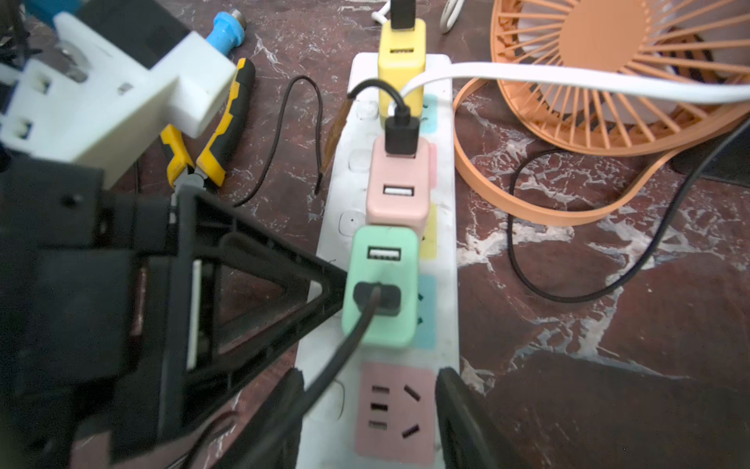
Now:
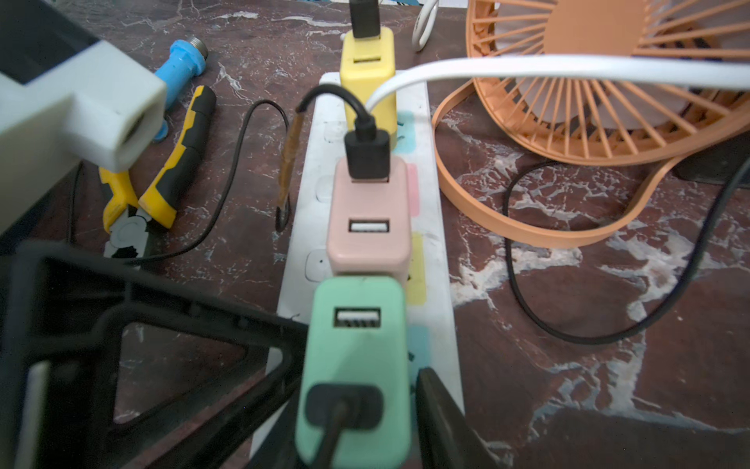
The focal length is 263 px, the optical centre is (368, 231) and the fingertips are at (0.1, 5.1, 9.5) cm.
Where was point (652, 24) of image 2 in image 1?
[653, 34]
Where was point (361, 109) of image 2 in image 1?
[401, 100]
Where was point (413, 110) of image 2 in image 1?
[437, 94]
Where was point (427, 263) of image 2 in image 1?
[439, 228]
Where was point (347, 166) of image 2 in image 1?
[384, 143]
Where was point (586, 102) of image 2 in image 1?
[591, 98]
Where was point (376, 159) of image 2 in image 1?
[407, 139]
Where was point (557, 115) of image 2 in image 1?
[566, 107]
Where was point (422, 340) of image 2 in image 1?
[429, 286]
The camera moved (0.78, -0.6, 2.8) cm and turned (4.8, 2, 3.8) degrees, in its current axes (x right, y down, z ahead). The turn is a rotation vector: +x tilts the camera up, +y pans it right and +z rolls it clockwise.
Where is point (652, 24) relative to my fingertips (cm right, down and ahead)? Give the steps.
Same point in image 1: (653, 34)
Lens distortion: small
With the camera's turn undone = (653, 34) rotated by (-4.8, -2, -3.8) degrees = (607, 56)
Parallax in x = 607 − 652 = -45 px
Pixels from centre = 607 − 368 = 239 px
Depth = (focal length × move right − pixels from centre × move ahead) / parallax = (263 × 0.78 − 239 × 2.8) / (-45) = (205.14 − 669.2) / (-45) = -464.06 / (-45) = 10.3 cm
Right of the camera ≈ 11.2 cm
Down from the camera ≈ -7.6 cm
From the fingertips = (right, down, depth) − fingertips = (11.2, -7.6, 10.3) − (0.1, 5.1, 9.5) = (11.1, -12.7, 0.8) cm
Would the fingertips close on that exact spot? no
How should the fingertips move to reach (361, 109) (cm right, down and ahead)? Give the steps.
Same point in image 1: (401, 100)
Lens distortion: small
With the camera's turn undone = (401, 100) rotated by (-4.8, -2, -3.8) degrees = (383, 125)
Parallax in x = 383 − 361 = 22 px
Pixels from centre = 383 − 368 = 15 px
Depth = (focal length × move right − pixels from centre × move ahead) / parallax = (263 × 0.78 − 15 × 2.8) / 22 = (205.14 − 42) / 22 = 163.14 / 22 = 7.4 cm
Right of the camera ≈ -0.2 cm
Down from the camera ≈ -3.2 cm
From the fingertips = (right, down, depth) − fingertips = (-0.2, -3.2, 7.4) − (0.1, 5.1, 9.5) = (-0.3, -8.3, -2.1) cm
Would the fingertips close on that exact spot? no
